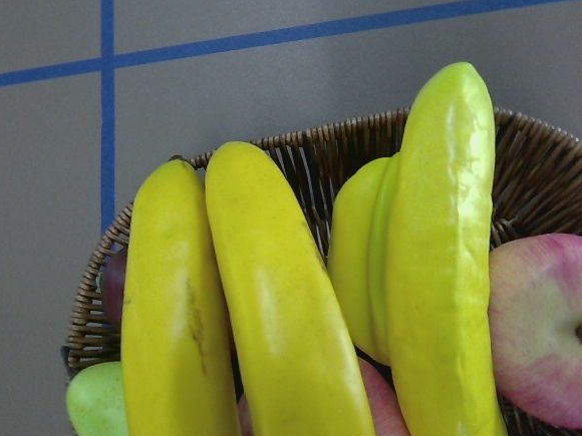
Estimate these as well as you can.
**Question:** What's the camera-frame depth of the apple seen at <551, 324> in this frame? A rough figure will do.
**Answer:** ~7 inches

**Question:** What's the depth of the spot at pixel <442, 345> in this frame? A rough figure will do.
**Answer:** ~7 inches

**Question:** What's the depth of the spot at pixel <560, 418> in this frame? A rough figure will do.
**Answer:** ~7 inches

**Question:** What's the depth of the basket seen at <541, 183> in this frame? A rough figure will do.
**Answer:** ~10 inches

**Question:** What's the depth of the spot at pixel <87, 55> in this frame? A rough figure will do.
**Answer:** ~13 inches

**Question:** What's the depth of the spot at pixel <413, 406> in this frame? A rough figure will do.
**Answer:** ~7 inches

